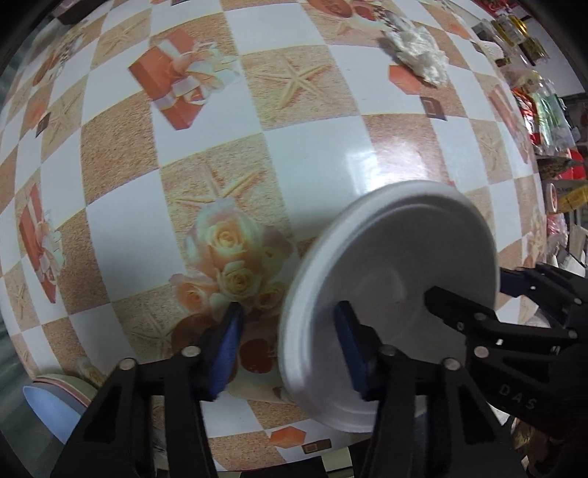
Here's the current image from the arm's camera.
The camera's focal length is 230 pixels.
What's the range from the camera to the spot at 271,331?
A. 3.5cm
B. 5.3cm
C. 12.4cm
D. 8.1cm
C.
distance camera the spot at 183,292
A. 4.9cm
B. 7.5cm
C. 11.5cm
C.
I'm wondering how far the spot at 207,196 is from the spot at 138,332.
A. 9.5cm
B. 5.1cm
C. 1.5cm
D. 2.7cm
A.
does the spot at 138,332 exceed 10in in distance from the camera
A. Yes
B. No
B.
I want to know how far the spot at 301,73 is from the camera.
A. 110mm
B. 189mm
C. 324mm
A.
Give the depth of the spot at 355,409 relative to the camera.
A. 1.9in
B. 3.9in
B.
